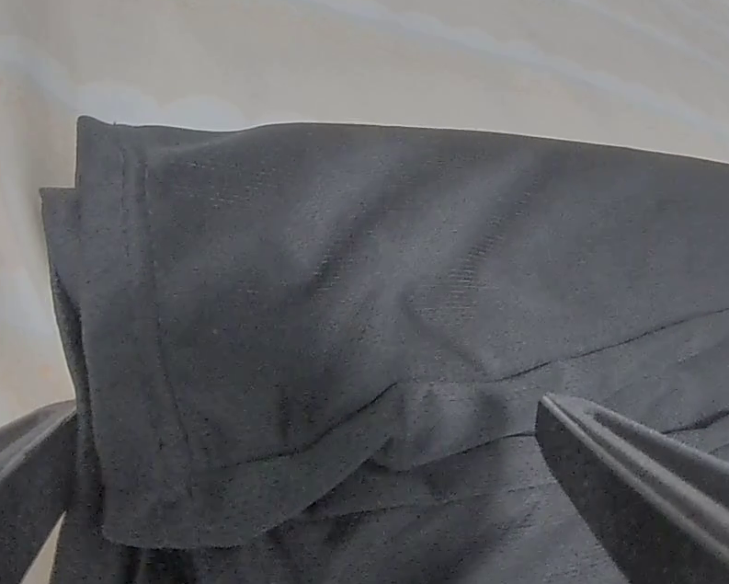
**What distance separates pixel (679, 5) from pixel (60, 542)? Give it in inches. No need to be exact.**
20 inches

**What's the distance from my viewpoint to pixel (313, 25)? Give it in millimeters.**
About 165 millimeters.

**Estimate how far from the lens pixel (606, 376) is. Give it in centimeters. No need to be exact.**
Pixel (606, 376) sits about 16 centimeters away.

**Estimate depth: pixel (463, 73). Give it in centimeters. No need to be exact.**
It's roughly 19 centimeters from the lens.

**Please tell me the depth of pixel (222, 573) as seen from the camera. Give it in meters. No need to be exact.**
Close to 0.10 meters.

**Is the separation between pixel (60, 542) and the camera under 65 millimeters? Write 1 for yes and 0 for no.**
0

